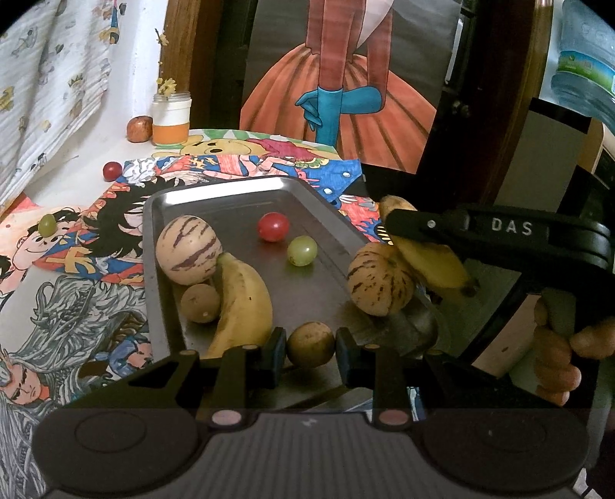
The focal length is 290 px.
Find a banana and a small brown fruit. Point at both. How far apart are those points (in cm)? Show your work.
Banana: pixel (241, 303), depth ≈ 16.5 cm
Small brown fruit: pixel (200, 303), depth ≈ 17.6 cm
Offset in the image plane ≈ 3.1 cm
Depth offset = 17.6 - 16.5 = 1.1 cm
Distance = √(offset in the image plane² + depth offset²) = √(3.1² + 1.1²) = 3.3 cm
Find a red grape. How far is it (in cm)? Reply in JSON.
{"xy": [273, 227], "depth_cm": 26.2}
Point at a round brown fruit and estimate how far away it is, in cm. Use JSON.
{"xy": [310, 344], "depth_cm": 13.5}
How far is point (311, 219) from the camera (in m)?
0.319
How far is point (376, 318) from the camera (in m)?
0.219
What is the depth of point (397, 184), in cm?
92.5
